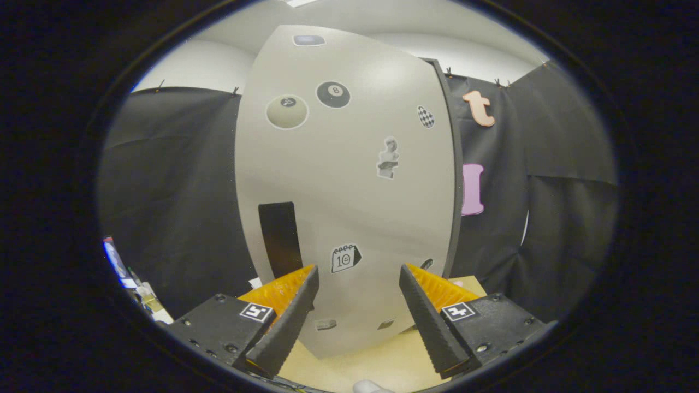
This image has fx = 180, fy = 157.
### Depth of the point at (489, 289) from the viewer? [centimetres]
85.7 cm

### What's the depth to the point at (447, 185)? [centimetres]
30.3 cm

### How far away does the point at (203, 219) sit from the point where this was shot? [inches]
28.0 in

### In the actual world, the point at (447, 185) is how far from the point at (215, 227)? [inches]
42.7 in

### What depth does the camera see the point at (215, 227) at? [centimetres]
77.3 cm

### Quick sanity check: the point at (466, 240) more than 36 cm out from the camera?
yes

